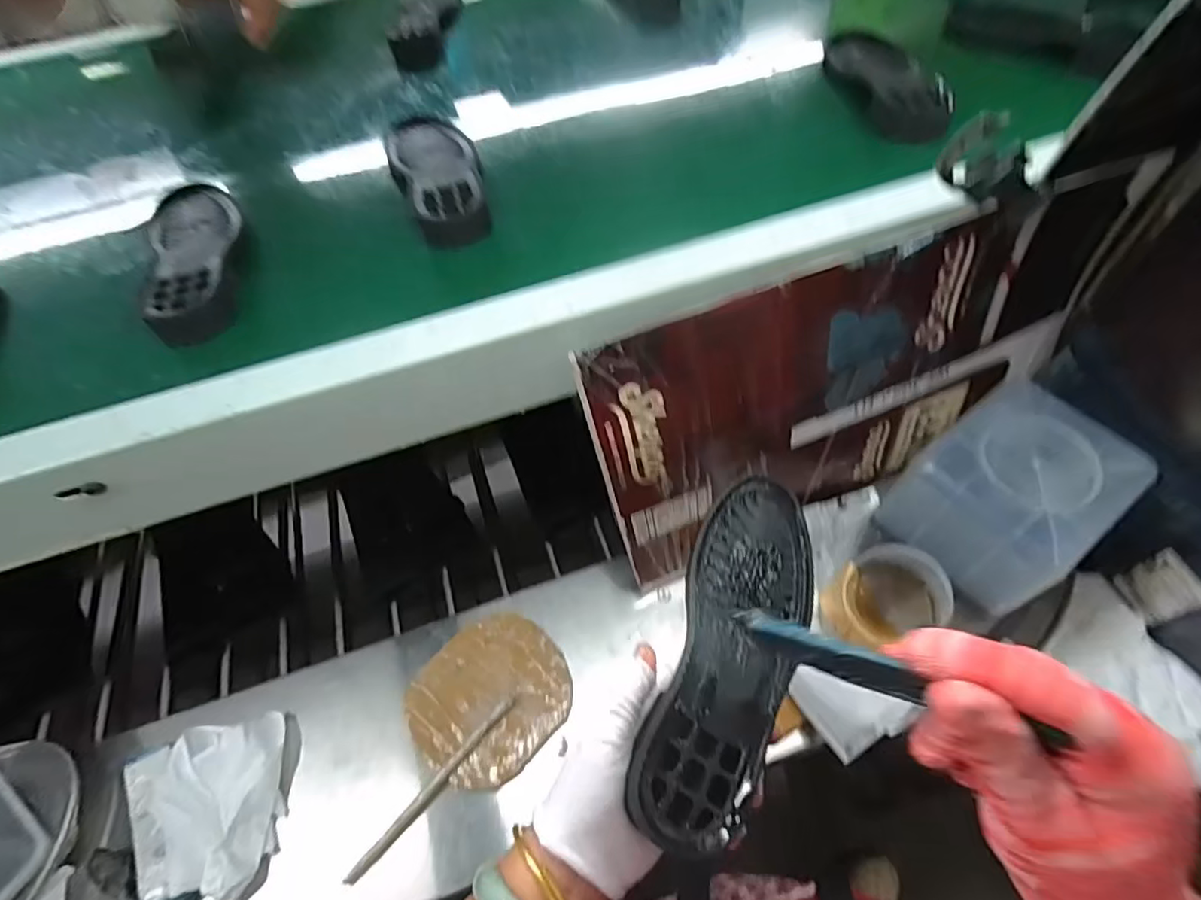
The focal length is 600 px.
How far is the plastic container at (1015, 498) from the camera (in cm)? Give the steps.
Endpoints: (1106, 426), (954, 589)
Physical size ≈ 19.2 cm
Size in pixels = √((1106 − 954)² + (589 − 426)²) = 223 px
Distance = focal length × physical size ÷ size in pixels = 600 × 19.2 ÷ 223 = 51.7 cm
